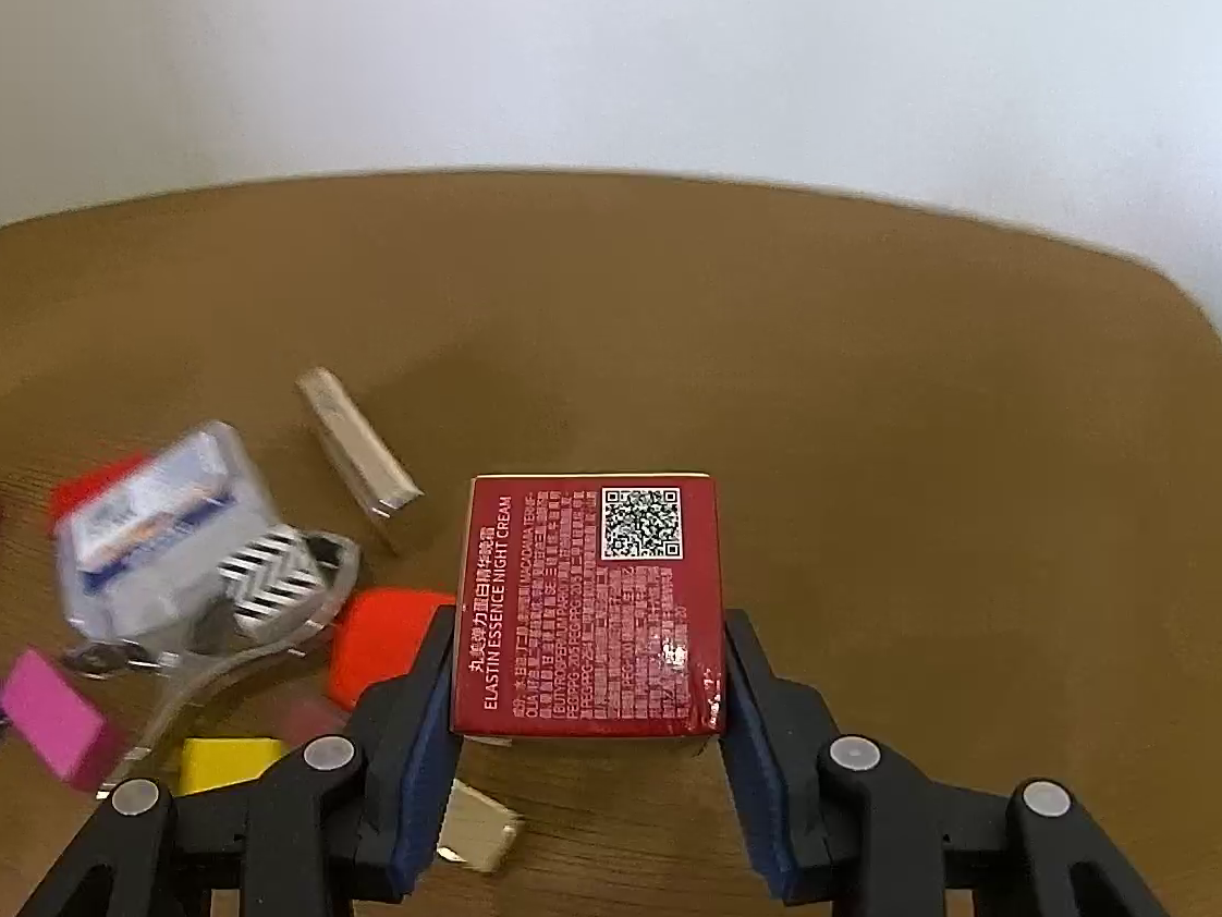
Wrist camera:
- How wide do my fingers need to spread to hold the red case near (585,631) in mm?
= 42
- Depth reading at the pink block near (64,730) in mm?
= 158
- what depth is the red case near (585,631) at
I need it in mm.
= 103
